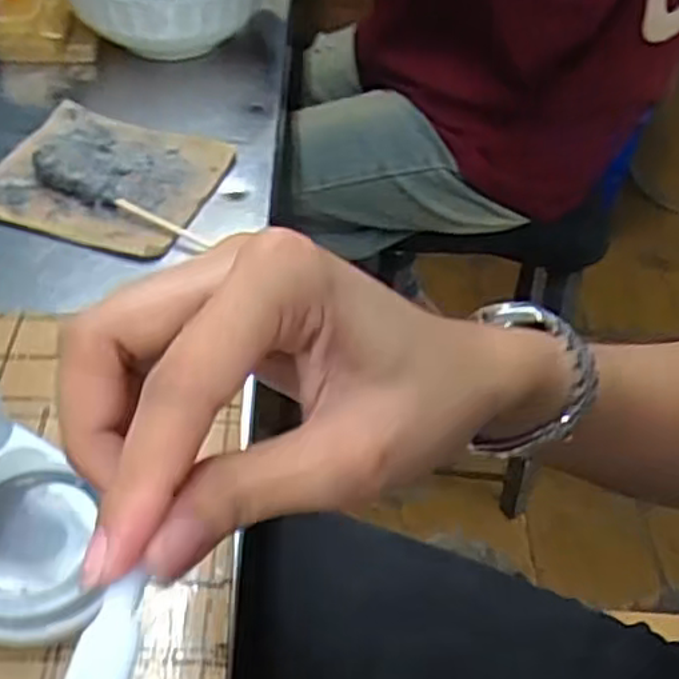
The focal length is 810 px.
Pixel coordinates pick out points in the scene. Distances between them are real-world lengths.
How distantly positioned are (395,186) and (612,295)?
3.580ft

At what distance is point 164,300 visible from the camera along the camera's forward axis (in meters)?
0.206

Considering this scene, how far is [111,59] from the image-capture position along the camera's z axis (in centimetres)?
70.8

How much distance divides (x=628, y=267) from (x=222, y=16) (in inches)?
53.96

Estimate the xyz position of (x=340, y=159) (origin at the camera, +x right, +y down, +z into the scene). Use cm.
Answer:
(0.2, -18.4, 83.1)

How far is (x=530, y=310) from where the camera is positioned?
0.959ft

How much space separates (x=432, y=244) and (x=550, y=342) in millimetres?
666

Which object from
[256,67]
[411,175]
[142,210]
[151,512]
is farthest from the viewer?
[411,175]

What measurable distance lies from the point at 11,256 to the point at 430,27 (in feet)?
1.458

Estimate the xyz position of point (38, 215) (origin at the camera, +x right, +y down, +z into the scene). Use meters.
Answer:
(-0.201, -0.083, 0.546)

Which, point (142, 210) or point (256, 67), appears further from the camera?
point (256, 67)

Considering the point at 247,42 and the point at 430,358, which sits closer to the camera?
the point at 430,358

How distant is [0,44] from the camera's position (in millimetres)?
693

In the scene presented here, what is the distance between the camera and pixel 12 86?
70.4 cm

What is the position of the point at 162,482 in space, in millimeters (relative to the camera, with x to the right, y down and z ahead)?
(-39, 31, 178)

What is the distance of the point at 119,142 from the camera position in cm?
60.7

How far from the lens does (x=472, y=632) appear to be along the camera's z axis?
48.6 centimetres

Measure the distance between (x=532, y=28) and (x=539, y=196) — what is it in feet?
0.985

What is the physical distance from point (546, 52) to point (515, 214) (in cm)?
27.9

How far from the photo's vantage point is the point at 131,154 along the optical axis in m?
0.602

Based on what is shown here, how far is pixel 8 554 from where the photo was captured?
13.65 inches

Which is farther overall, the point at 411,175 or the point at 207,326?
the point at 411,175

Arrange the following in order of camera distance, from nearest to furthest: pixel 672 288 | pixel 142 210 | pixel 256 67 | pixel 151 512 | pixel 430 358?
pixel 151 512 < pixel 430 358 < pixel 142 210 < pixel 256 67 < pixel 672 288
